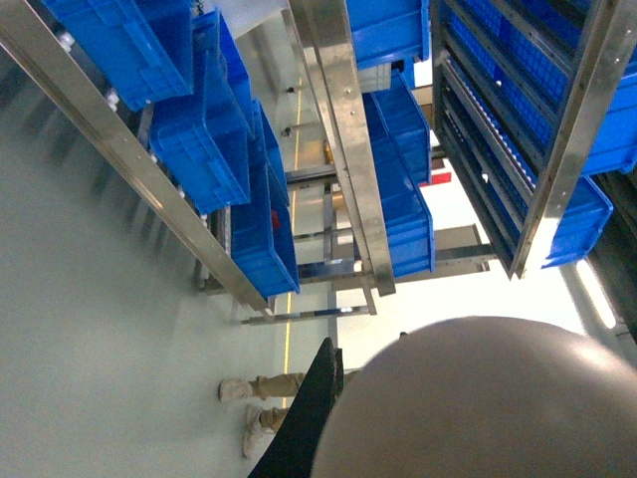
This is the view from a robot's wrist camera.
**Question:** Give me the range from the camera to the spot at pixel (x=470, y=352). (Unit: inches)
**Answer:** 3.0 in.

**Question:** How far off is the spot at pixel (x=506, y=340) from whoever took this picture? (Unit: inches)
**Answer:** 3.0 in.

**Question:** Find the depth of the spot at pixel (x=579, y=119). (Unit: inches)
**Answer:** 35.9 in.

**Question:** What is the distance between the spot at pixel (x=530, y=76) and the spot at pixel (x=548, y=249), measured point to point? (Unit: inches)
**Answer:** 23.4 in.

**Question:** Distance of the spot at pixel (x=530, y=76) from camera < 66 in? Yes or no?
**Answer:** Yes.

